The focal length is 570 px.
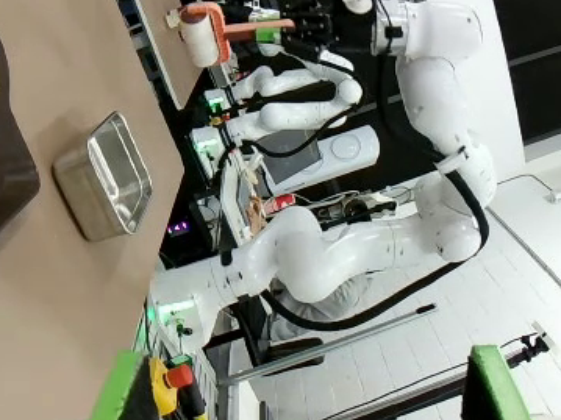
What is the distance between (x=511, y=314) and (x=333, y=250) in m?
2.846

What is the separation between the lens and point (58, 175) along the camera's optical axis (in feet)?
1.977

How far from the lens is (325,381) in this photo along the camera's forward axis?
144.94 inches

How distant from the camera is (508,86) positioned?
4965 mm

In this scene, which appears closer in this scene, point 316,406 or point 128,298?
point 128,298

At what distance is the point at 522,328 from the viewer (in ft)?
10.988

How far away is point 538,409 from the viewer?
2727 mm

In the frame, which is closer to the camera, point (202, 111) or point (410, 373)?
point (202, 111)

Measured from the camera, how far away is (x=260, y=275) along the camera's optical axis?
3.881 ft

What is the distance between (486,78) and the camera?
16.197 ft

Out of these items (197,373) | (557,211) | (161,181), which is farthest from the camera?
(557,211)

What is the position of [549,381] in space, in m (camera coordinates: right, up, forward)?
(1.505, -0.976, 2.857)

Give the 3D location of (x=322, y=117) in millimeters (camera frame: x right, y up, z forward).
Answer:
(167, 368, 2247)

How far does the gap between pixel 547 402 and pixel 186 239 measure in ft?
7.009

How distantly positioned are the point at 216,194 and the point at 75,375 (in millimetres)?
1961

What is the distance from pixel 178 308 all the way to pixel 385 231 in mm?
454

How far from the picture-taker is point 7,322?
0.425m

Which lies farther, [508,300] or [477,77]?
[477,77]

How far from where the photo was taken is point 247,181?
2.890 m

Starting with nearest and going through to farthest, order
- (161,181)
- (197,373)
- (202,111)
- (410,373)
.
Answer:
(161,181)
(197,373)
(202,111)
(410,373)

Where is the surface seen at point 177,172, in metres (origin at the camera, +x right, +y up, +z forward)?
(-0.220, 0.080, 1.198)

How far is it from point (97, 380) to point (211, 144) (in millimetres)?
1802

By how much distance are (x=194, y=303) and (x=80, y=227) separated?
1.875 feet
